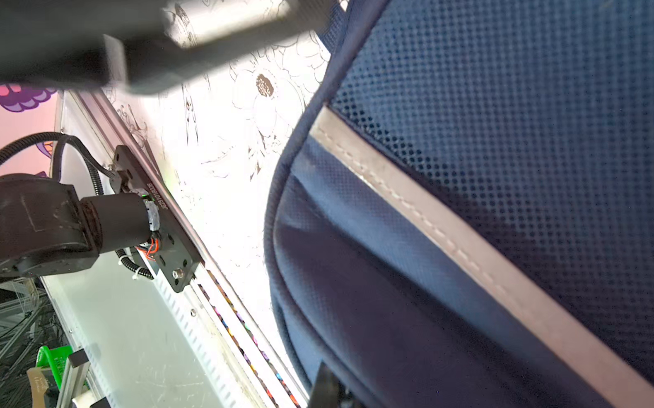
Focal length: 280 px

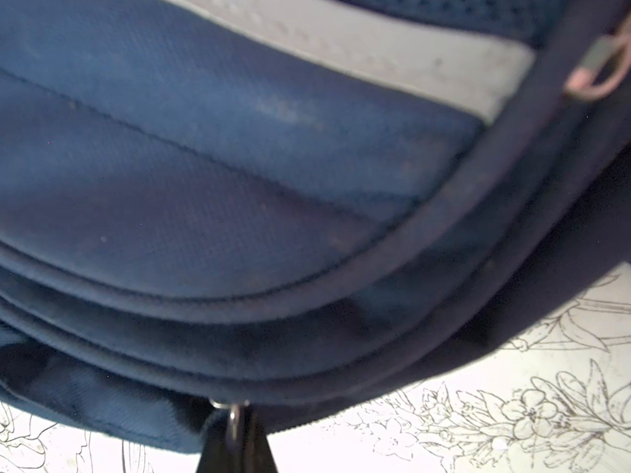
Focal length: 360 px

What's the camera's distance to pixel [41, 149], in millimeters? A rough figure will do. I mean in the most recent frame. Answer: 56 millimeters.
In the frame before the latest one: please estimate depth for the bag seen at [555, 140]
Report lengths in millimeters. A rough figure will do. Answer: 60 millimeters.
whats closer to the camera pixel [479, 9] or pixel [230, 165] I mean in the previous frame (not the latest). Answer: Pixel [479, 9].
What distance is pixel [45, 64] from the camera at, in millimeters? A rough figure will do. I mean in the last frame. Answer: 54 millimeters.
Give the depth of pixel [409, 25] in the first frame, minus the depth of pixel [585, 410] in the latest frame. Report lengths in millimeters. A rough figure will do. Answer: -104 millimeters.
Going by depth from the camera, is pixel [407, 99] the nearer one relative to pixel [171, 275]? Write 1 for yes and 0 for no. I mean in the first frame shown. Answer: 1
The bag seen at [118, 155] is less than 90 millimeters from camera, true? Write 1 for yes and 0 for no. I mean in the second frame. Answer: 1
